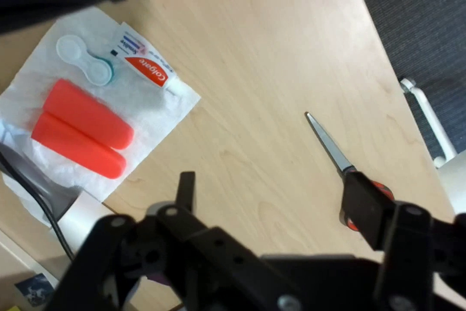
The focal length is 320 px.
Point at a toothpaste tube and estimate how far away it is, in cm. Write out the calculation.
Position in the image: (134, 50)
Endpoints: (115, 36), (182, 88)
Apparent size = sqrt((182 - 115)**2 + (88 - 36)**2) = 85 px
Physical size ~ 9.3 cm
Depth = focal length * physical size / apparent size = 320 * 9.3 / 85 = 35.0 cm
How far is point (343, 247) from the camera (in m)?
0.484
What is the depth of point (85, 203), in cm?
40.4
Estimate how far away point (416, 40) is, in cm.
109.5
